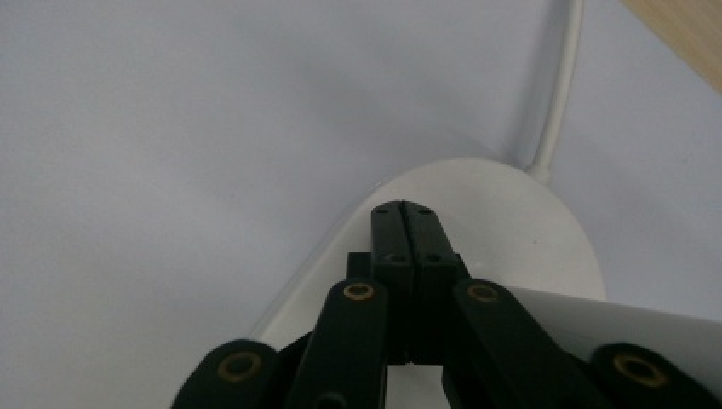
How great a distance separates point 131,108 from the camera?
127 millimetres

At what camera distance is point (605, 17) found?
0.576 ft

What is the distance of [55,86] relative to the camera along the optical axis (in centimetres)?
12.2

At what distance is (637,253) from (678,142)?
0.198ft

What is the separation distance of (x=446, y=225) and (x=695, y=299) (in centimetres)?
14.2

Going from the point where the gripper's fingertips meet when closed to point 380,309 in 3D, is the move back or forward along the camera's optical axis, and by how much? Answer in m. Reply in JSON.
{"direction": "back", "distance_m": 0.047}

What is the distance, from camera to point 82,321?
0.382 ft

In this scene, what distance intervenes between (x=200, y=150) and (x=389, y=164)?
2.72 inches

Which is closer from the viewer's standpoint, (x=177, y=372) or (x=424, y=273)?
(x=424, y=273)

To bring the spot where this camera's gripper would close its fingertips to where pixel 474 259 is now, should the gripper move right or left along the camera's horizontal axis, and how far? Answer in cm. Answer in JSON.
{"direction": "right", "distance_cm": 2.7}

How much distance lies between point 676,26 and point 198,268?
26.7cm

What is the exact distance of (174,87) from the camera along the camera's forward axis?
130 mm

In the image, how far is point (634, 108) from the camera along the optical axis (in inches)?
6.83

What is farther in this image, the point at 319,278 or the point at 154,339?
the point at 154,339

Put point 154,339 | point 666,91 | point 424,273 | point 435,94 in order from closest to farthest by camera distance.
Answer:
point 424,273
point 154,339
point 435,94
point 666,91

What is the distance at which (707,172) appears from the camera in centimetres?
17.9

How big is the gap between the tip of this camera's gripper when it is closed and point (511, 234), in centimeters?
4.3

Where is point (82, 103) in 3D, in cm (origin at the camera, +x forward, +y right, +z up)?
(12.3, -9.3, 3.4)

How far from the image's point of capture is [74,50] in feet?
0.409

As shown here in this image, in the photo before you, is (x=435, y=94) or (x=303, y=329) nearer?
(x=303, y=329)

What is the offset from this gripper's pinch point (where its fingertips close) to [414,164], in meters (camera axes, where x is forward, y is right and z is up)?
(0.034, 0.013, 0.022)

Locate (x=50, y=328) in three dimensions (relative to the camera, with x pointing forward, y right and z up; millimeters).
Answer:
(114, -97, -39)

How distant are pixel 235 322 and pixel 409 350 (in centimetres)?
7.2

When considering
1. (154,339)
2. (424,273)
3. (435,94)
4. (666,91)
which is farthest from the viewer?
(666,91)

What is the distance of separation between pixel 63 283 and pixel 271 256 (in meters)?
0.065

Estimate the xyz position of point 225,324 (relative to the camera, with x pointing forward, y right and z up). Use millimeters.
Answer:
(125, -46, -41)

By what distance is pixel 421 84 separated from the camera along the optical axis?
15.1 cm
